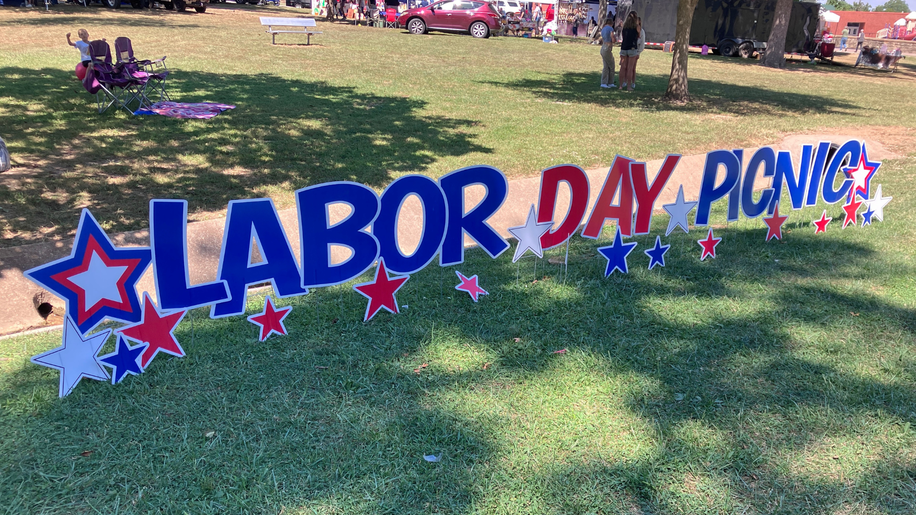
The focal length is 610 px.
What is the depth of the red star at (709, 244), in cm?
509.8
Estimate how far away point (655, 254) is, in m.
4.883
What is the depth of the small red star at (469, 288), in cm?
421.9
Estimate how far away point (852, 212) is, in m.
5.996
